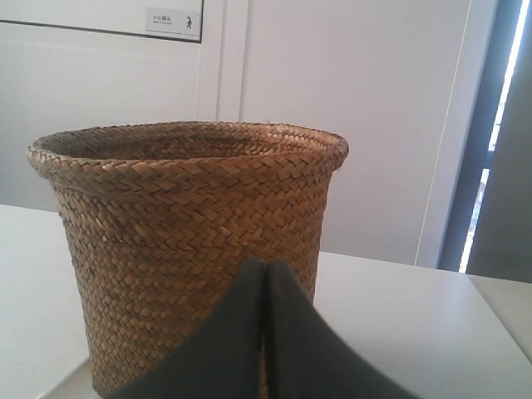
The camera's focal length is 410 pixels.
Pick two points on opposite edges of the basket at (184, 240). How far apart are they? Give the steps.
True size ≈ 19.8 cm
Edge pixels: (74, 267), (327, 195)
Apparent size = √((327 - 74)² + (267 - 195)²) = 263 px
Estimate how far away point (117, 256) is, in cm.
27.6
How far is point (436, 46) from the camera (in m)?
0.887
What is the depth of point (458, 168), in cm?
93.4
